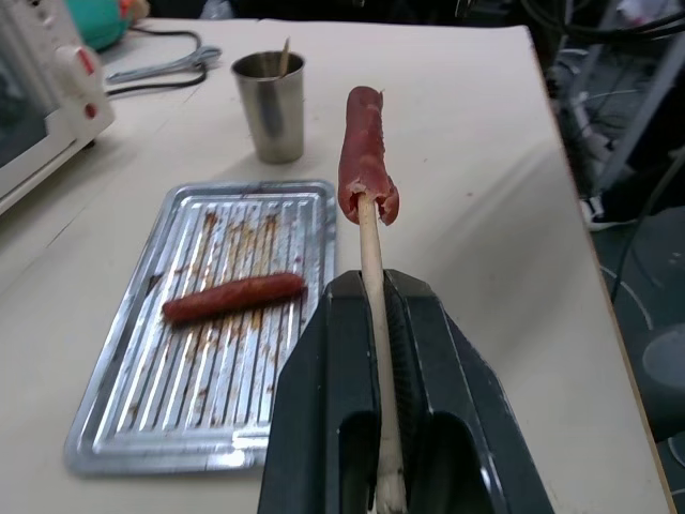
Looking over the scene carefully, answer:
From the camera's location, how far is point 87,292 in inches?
11.39

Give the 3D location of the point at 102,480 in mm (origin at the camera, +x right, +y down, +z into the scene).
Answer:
(-114, 106, 199)

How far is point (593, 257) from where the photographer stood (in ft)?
0.98

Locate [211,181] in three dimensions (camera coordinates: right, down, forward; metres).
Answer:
(-0.116, -0.071, 0.379)

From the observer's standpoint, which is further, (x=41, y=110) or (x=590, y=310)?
(x=41, y=110)

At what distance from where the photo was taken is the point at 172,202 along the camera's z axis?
0.35 metres

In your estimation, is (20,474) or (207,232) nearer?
(20,474)

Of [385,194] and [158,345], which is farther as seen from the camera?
[158,345]

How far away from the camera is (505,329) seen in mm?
256

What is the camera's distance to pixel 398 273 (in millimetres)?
89

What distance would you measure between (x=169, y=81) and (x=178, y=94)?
0.04 meters

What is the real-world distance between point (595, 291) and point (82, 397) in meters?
0.32

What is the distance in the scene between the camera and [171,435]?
0.21m

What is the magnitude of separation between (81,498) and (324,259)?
186mm

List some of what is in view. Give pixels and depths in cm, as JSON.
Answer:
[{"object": "reddish-brown sausage", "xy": [365, 147], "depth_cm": 14.0}, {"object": "wooden skewer", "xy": [369, 257], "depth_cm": 10.2}, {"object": "steel cup", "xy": [270, 104], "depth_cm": 34.3}]

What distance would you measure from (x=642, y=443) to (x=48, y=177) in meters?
0.50

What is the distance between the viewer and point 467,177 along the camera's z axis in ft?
1.22

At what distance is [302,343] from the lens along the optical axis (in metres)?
0.07
